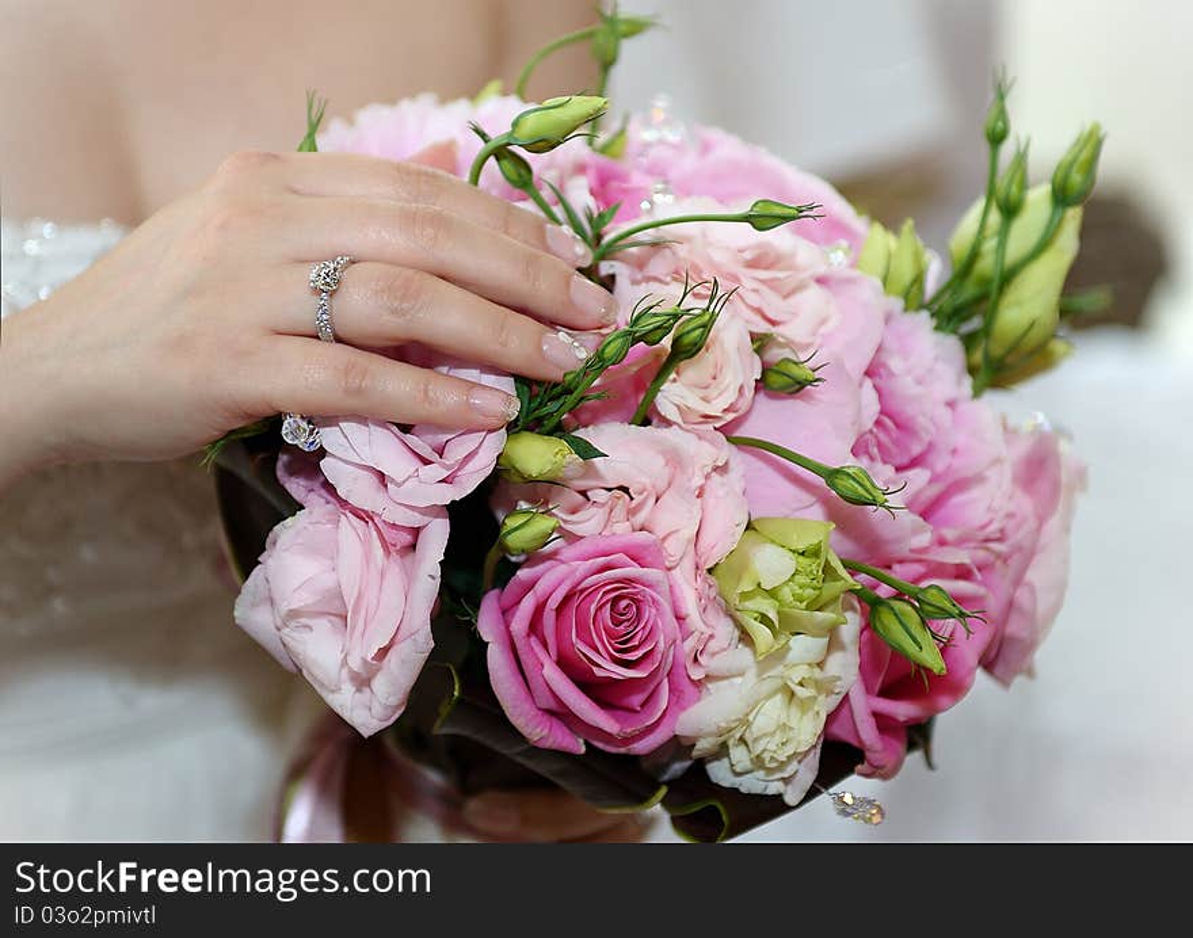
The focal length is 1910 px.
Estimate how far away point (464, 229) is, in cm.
48.9
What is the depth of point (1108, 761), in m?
0.678
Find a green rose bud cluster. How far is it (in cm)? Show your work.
Location: (1016, 259)
Endpoints: (983, 389), (1005, 86)
Span in pixels = sqrt((1005 - 983)**2 + (389 - 86)**2) = 304 px
Actual span ~ 8.6 cm
Distance from the camera = focal length * actual span / span in pixels = 1910 * 8.6 / 304 = 54.0 cm
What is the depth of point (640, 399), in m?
0.486
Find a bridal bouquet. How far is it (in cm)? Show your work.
Location: (688, 481)
Endpoints: (281, 658), (1060, 312)
Span in pixels = sqrt((1060 - 281)**2 + (658 - 312)**2) = 852 px
Actual span ~ 21.9 cm
Distance from the camera = focal length * actual span / span in pixels = 1910 * 21.9 / 852 = 49.1 cm
